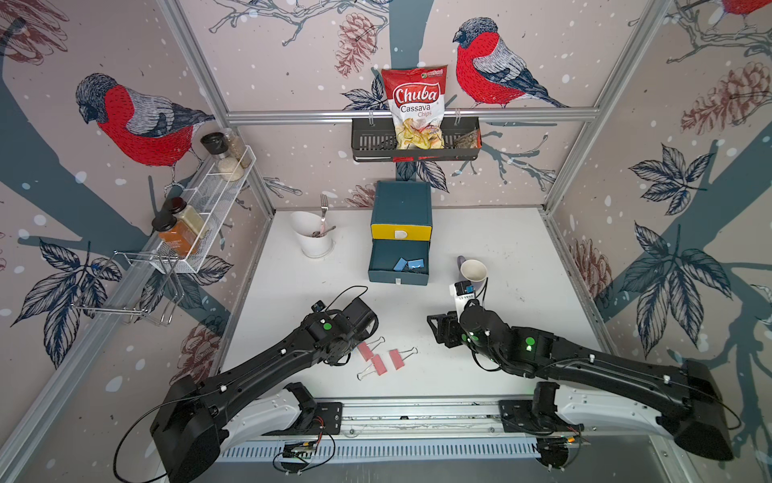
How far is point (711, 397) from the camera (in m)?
0.457
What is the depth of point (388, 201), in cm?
94.6
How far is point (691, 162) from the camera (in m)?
0.666
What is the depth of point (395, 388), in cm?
80.0
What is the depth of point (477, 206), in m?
1.264
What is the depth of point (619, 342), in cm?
90.9
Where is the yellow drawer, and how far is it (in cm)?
(382, 232), 90.1 cm
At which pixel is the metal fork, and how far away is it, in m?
(325, 200), 1.043 m
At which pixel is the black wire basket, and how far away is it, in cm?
(462, 145), 91.3 cm
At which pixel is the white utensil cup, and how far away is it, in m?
(320, 244), 1.026 m
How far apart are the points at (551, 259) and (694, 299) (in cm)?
41.9
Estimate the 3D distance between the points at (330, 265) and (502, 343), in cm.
68.8
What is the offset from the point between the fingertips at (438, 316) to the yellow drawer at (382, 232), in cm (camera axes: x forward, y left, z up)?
14.2, 14.9, 22.1
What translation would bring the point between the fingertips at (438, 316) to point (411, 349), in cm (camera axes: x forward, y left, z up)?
9.9, 6.5, -12.5
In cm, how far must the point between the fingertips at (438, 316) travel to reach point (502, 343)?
22.8
